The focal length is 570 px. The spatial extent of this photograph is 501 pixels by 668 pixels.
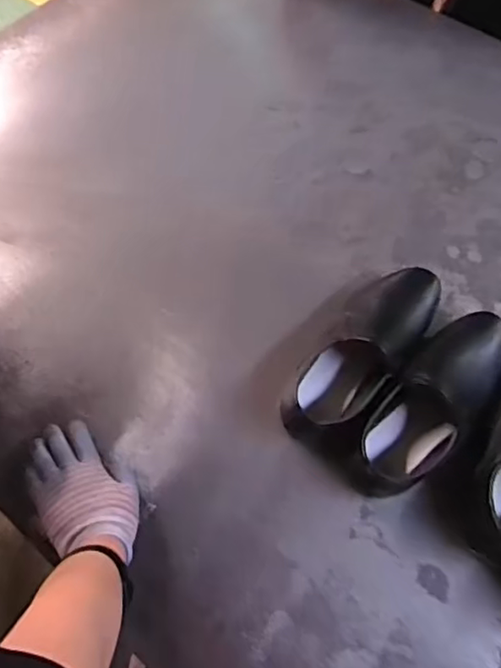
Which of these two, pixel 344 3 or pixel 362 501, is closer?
pixel 362 501

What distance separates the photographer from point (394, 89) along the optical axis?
3.433ft

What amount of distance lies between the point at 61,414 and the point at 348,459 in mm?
345

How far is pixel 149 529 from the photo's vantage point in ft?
2.230

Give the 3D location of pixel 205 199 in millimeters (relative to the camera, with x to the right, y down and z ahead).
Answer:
(-70, -209, 860)

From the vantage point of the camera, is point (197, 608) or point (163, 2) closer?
point (197, 608)

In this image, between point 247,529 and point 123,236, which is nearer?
point 247,529

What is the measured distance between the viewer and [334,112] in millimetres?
991

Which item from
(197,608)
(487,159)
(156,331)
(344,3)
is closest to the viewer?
(197,608)

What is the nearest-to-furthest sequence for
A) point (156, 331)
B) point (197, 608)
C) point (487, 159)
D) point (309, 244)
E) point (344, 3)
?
point (197, 608)
point (156, 331)
point (309, 244)
point (487, 159)
point (344, 3)

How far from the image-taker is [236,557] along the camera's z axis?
2.233 feet

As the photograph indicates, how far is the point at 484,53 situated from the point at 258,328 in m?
0.751

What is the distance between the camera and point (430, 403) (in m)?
0.777

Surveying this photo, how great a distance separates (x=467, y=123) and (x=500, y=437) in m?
0.582

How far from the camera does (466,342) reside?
2.585ft

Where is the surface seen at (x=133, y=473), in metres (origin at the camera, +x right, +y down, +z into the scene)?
(-0.138, 0.156, 0.668)

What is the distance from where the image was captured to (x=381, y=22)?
1.135 metres

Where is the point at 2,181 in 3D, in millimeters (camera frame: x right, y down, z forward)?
(-378, -232, 797)

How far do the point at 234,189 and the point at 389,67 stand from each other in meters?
0.446

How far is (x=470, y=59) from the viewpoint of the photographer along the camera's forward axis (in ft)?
3.583

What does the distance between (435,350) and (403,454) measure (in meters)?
0.134

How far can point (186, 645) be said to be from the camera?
0.644m

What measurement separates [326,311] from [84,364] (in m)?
0.336
